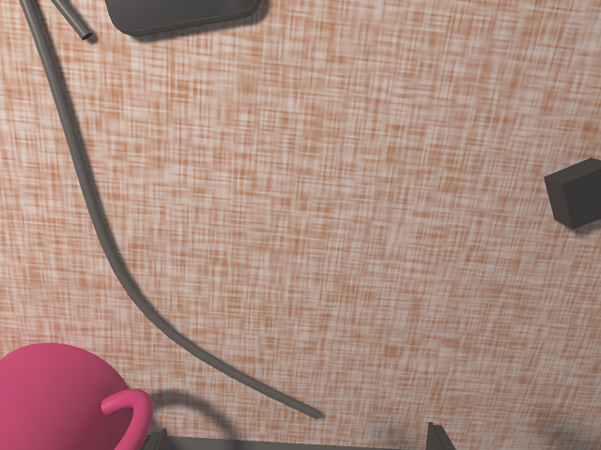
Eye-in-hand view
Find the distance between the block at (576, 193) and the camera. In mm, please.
Roughly 217mm
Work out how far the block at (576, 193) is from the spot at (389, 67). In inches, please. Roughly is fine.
Roughly 5in
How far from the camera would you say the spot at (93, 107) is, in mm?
Roughly 213mm
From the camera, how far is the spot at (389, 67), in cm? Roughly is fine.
Roughly 21cm
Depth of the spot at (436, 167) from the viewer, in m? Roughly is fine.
Roughly 0.23m
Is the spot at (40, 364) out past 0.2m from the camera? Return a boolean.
True
